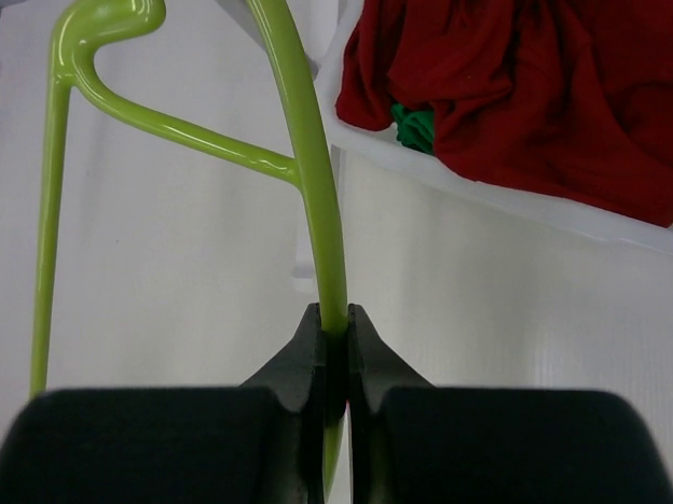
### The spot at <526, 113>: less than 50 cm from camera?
Yep.

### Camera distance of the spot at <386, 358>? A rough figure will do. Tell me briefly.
9 cm, roughly.

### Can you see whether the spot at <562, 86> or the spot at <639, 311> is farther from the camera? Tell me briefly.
It would be the spot at <639, 311>.

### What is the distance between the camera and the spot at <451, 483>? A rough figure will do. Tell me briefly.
3 cm from the camera.

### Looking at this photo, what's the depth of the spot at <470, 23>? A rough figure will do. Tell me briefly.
I'd say 23 cm.

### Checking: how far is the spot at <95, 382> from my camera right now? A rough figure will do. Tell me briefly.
About 46 cm from the camera.

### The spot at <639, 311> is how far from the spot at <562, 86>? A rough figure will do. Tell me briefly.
Looks like 17 cm.

